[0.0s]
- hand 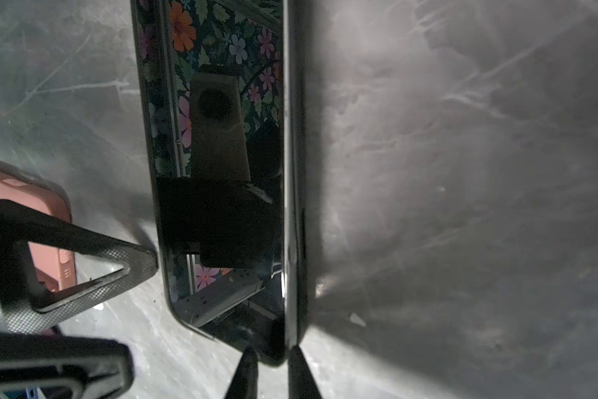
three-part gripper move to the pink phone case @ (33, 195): 15.5 cm to the left, then 2.0 cm up, then 9.8 cm forward
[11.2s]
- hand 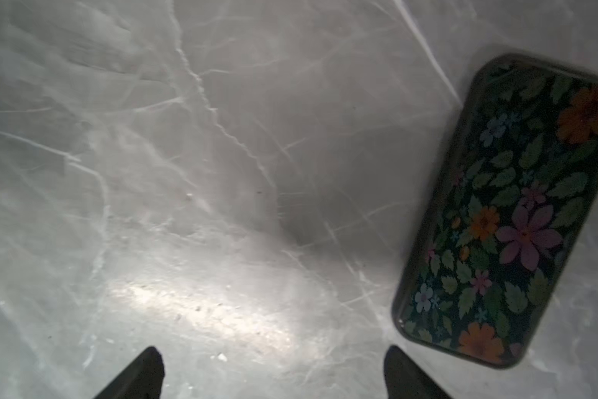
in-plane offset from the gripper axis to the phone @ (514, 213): 13.2 cm to the right, then 2.6 cm up
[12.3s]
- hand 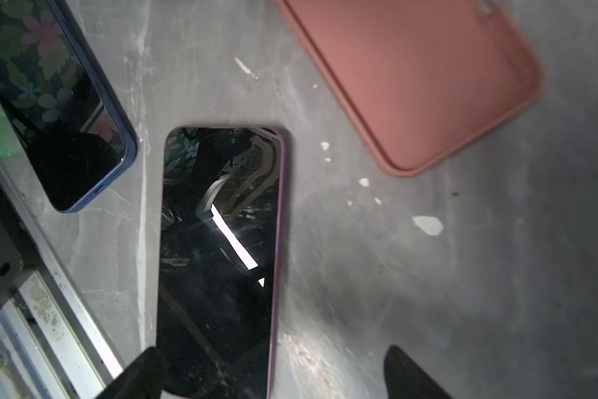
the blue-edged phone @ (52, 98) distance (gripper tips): 20.3 cm
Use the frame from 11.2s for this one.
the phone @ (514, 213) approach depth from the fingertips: 5.9 cm
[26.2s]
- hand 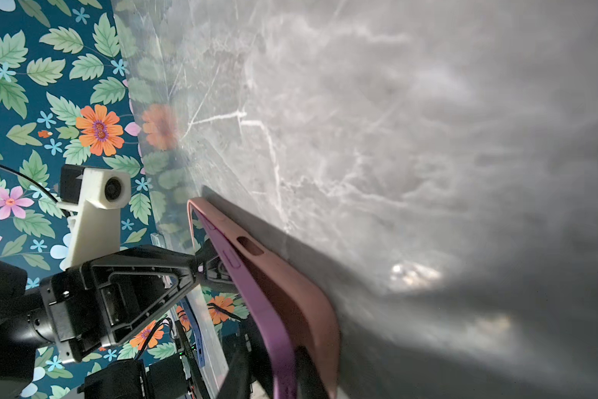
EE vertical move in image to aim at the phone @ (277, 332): up
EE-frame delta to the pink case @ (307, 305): 1.4 cm to the right, then 2.4 cm up, then 0.1 cm forward
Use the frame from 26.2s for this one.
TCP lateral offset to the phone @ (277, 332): 0.4 cm to the right
